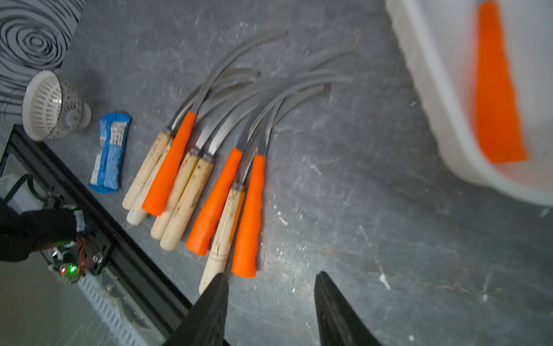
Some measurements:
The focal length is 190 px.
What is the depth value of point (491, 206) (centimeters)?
Looks like 18.6 cm.
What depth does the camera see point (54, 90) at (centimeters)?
That's 35.6 cm.
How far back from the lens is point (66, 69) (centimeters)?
I'd say 41.1 cm.
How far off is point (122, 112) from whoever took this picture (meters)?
Somewhere near 0.350 m.
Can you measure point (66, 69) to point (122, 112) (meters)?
Roughly 0.205 m.
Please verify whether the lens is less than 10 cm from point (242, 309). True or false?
False
